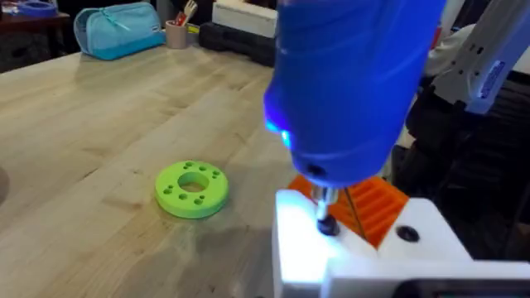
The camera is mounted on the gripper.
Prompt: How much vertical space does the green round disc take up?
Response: ~2.1 centimetres

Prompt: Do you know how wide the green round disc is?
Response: ~8.5 centimetres

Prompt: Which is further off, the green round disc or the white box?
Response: the white box

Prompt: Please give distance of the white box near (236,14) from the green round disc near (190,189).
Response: ~60.0 centimetres

